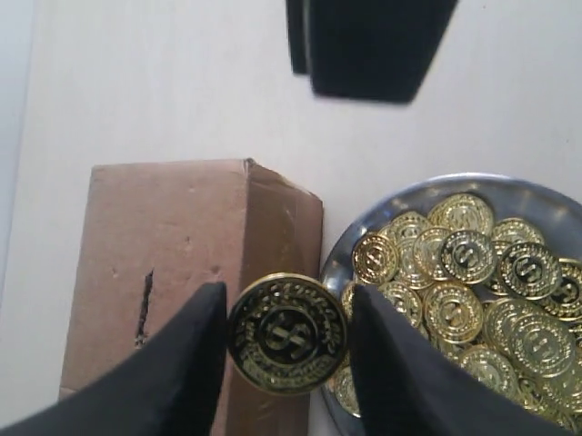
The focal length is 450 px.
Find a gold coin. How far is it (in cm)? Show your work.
Position in the image: (288, 333)
Edge pixels: (288, 273), (288, 394)
Apparent size = 394 − 273 = 121 px
Real size ≈ 3.0 cm
Distance = focal length × real size / apparent size = 450 × 3.0 / 121 = 11.2 cm
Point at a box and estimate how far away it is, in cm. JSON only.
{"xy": [164, 245], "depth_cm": 27.5}
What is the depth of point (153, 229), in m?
0.28
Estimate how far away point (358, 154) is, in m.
0.34
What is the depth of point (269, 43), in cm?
39.9
